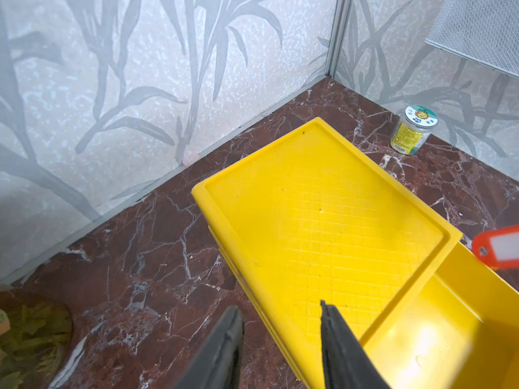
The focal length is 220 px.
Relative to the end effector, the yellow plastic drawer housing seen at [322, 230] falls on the right.
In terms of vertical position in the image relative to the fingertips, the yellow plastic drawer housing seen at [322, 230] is further up.
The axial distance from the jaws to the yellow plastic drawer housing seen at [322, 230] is 10.9 cm.
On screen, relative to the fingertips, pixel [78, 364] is lower.
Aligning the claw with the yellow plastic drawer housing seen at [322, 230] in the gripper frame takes 4.0 cm right and 3.6 cm down.
